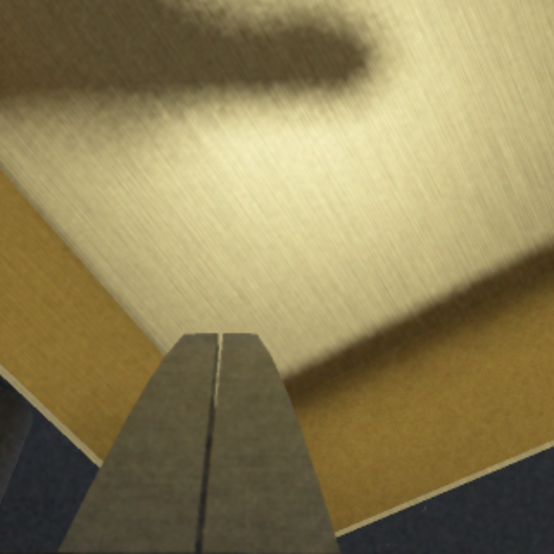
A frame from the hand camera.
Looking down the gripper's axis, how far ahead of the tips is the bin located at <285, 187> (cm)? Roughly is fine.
I'd say 11 cm.

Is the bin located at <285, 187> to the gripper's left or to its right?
Right.

